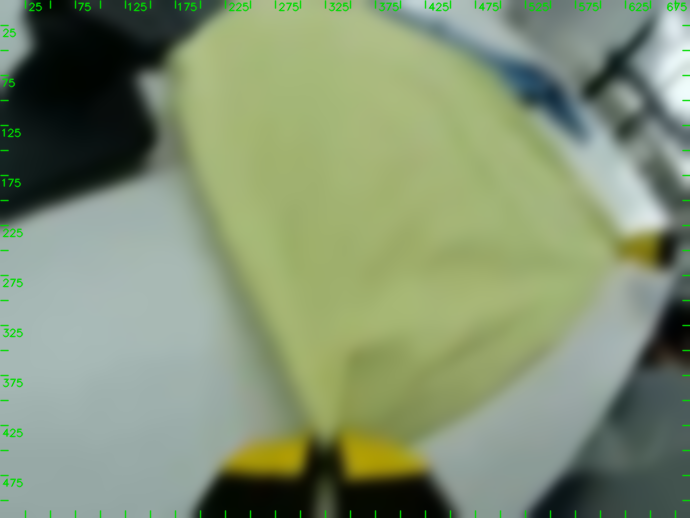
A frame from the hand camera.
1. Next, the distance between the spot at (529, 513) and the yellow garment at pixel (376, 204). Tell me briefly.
approx 0.174 meters
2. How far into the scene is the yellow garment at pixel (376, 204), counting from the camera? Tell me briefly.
Approximately 0.180 meters.
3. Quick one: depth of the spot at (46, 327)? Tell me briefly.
Depth: 0.099 meters.
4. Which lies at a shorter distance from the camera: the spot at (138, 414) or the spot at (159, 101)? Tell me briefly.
Looks like the spot at (138, 414).
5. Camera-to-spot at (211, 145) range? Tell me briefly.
Looks like 0.162 meters.
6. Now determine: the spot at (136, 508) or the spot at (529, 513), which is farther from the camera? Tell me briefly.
The farther one is the spot at (529, 513).
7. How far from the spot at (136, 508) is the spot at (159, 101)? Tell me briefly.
About 0.191 meters, straight-line.
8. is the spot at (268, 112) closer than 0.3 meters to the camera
Yes.
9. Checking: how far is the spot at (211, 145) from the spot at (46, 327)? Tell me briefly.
Best guess: 0.110 meters.
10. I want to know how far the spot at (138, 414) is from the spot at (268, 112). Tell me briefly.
I'd say 0.160 meters.
